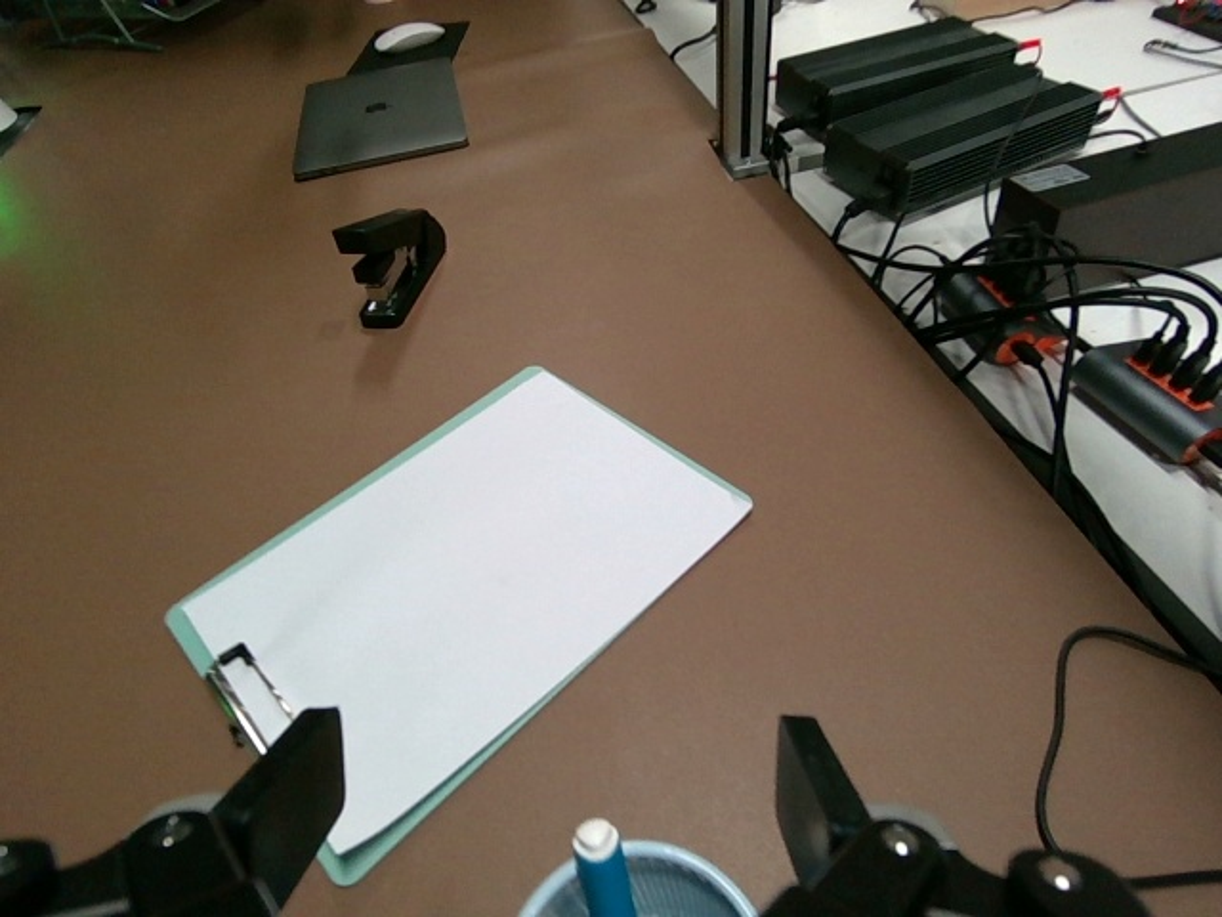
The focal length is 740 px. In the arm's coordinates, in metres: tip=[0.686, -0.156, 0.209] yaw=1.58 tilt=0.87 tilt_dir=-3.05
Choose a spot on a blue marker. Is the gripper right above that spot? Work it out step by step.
Blue marker: at (598, 879)
Where the gripper would land: (606, 836)
Offset right in the image ≈ -0.004 m
Offset up in the image ≈ -0.009 m
Image right, in the arm's axes = (cos(yaw), sin(yaw)) = (cos(1.58), sin(1.58)) = (-0.009, 1.000)
Image up, in the arm's axes = (-sin(yaw), cos(yaw)) = (-1.000, -0.009)
Move = offset right × image right + offset up × image up = -0.004 × (-0.009, 1.000) + (-0.009) × (-1.000, -0.009) = (0.009, -0.004) m
Goal = tip + move = (0.686, -0.156) + (0.009, -0.004) = (0.695, -0.160) m
Length of the move = √(0.009² + (-0.004)²) = 0.010 m
Lined up (within 0.02 m)? 0.010 < 0.02, so yes
